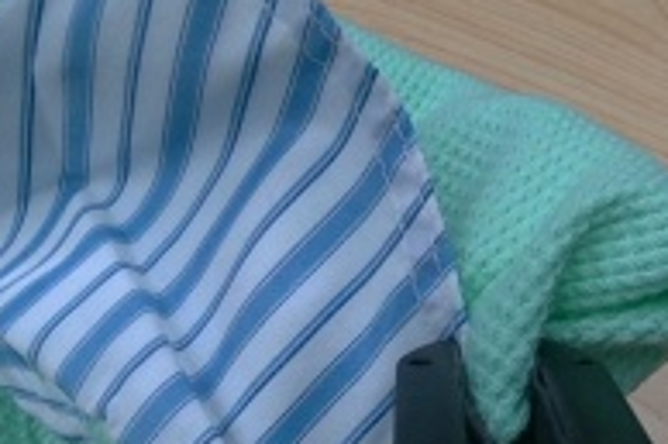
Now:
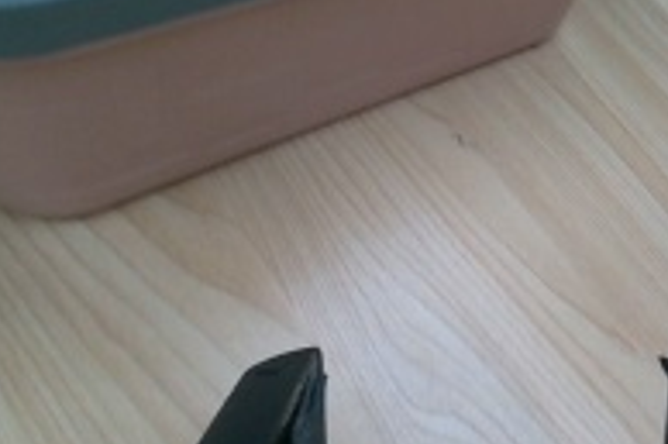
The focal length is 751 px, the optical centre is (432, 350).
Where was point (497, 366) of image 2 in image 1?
[414, 5]
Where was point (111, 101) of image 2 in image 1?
out of view
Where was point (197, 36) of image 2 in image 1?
out of view
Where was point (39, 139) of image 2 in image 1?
out of view
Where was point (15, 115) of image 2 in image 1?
out of view
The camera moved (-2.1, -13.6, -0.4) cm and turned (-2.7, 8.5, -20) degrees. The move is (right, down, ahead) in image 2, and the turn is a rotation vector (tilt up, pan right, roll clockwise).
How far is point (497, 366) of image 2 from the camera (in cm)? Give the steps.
In image 1: (414, 5)
Lens distortion: small
Without the rotation = (414, 5) rotated by (2.7, -8.5, 20) degrees = (431, -44)
Parallax in y = -44 - 366 = -410 px
Pixels from centre = -44 - 350 = -394 px
Depth = (focal length × move down - pixels from centre × move ahead) / parallax = (751 × (-13.6) - (-394) × (-0.4)) / (-410) = (-10213.6 - 157.6) / (-410) = -10371.2 / (-410) = 25.3 cm
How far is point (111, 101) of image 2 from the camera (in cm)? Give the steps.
In image 1: out of view, so can't triangulate
Estimated depth ≈ 20.3 cm
